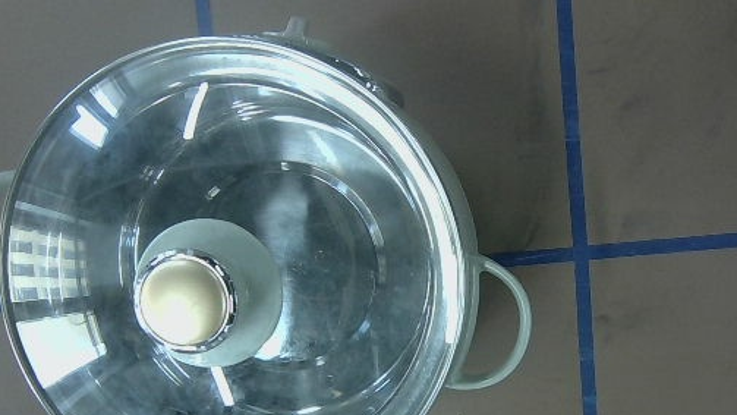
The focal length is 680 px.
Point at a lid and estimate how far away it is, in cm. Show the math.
Location: (201, 135)
Edges: (1, 258), (463, 288)
Apparent size = sqrt((463 - 1)^2 + (288 - 258)^2) = 463 px
Actual size ≈ 24.0 cm
Depth = focal length * actual size / apparent size = 680 * 24.0 / 463 = 35.2 cm
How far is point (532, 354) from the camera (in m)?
0.48
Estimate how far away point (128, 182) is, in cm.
37.3
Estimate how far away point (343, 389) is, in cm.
38.3
